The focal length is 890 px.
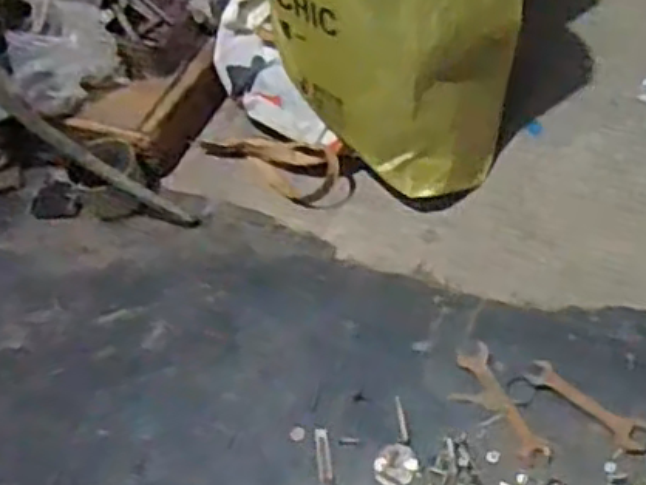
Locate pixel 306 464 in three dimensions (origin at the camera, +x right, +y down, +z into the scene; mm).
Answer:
(-12, 191, 779)

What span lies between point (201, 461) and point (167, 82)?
1.363 ft

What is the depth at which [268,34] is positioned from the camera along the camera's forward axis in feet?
3.12

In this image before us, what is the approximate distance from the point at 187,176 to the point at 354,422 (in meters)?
0.35

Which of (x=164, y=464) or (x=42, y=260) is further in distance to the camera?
(x=42, y=260)

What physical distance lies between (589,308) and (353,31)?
13.56 inches

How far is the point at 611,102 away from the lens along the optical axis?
961mm

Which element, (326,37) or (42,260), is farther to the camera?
(42,260)

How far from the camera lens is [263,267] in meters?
0.93

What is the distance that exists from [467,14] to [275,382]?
1.266 feet

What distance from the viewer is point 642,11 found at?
1.01m

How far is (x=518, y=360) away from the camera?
789mm

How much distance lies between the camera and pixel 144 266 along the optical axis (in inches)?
37.39

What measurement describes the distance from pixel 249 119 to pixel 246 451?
0.37 metres

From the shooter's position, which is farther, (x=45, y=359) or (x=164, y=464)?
(x=45, y=359)

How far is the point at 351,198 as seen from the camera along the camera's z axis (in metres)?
0.94

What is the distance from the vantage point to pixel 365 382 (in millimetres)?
810

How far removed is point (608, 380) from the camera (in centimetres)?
75.9

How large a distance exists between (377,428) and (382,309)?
0.12 meters

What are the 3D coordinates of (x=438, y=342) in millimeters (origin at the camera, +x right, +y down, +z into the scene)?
(107, 92, 816)

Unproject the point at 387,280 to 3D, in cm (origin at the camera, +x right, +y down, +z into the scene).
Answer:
(6.4, 3.7, 87.2)
